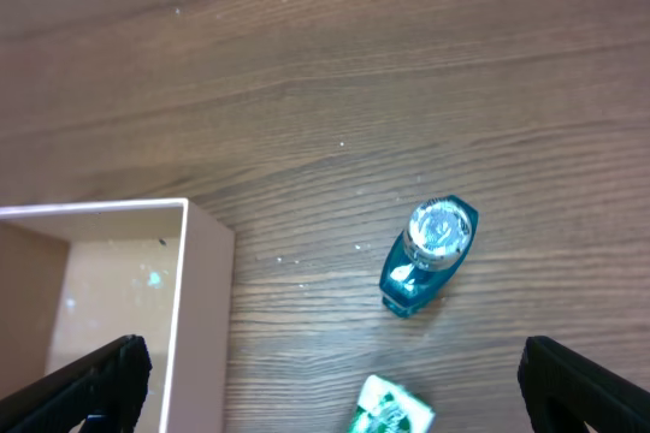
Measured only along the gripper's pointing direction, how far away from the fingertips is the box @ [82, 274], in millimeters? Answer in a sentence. Measured along the approach axis, the fingertips are short of the box @ [82, 274] by 264 millimeters.
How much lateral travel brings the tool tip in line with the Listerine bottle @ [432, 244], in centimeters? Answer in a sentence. Lining my fingers up with the Listerine bottle @ [432, 244] takes a sideways move of 4.9 centimeters to the right.
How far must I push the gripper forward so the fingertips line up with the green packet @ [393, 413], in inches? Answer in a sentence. To be level with the green packet @ [393, 413], the gripper must still advance 5.3 inches.
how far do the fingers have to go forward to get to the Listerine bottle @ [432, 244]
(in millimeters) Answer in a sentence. The approach depth from the fingertips to the Listerine bottle @ [432, 244] is about 92 millimeters.
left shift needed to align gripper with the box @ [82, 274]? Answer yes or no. Yes
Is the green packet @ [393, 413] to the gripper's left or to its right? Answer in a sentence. Relative to my fingers, the green packet @ [393, 413] is on my right.
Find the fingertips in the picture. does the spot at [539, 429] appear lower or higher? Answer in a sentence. The spot at [539, 429] is lower in the picture.
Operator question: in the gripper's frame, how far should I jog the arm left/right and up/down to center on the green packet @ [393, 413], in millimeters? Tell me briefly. Go 48 millimeters to the right and 189 millimeters down.
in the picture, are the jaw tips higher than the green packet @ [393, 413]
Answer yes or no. Yes.
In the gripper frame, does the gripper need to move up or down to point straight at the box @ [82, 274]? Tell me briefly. You'd move down.
